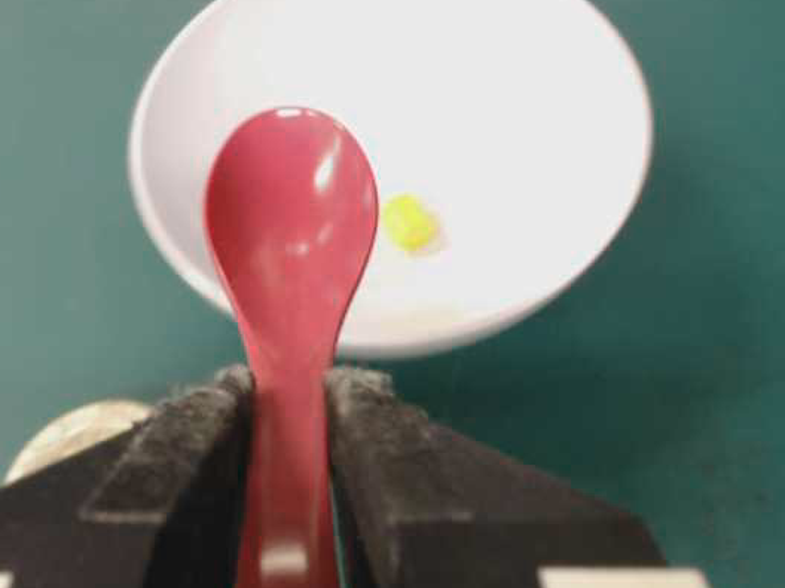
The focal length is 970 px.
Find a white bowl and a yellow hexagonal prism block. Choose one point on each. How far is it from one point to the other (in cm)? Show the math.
White bowl: pixel (532, 80), depth ≈ 33.4 cm
Yellow hexagonal prism block: pixel (409, 221), depth ≈ 32.9 cm
Gap across the image ≈ 6.6 cm
Depth gap = 33.4 - 32.9 = 0.5 cm
Total distance = sqrt(gap across the image^2 + depth gap^2) = sqrt(6.6^2 + 0.5^2) = 6.6 cm
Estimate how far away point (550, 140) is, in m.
0.33
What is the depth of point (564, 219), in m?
0.30
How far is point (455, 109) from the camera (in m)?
0.36
